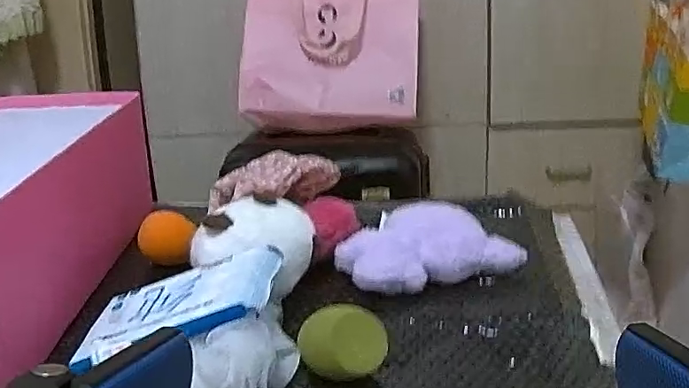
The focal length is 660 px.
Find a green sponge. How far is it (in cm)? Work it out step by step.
Location: (343, 341)
Opposite edges: (297, 342), (389, 342)
Apparent size = 389 - 297 = 92 px
True size ≈ 4.9 cm
Depth = focal length × true size / apparent size = 660 × 4.9 / 92 = 35.2 cm
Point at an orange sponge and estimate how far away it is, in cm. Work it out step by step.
Location: (166, 235)
Opposite edges: (157, 265), (172, 210)
Apparent size = √((172 - 157)² + (265 - 210)²) = 57 px
True size ≈ 4.2 cm
Depth = focal length × true size / apparent size = 660 × 4.2 / 57 = 48.6 cm
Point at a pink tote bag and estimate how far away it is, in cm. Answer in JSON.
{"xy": [328, 49], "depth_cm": 113.7}
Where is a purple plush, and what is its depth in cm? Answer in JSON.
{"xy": [429, 248], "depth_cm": 43.3}
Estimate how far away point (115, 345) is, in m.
0.34
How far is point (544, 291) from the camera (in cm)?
43.6
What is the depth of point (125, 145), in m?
0.50
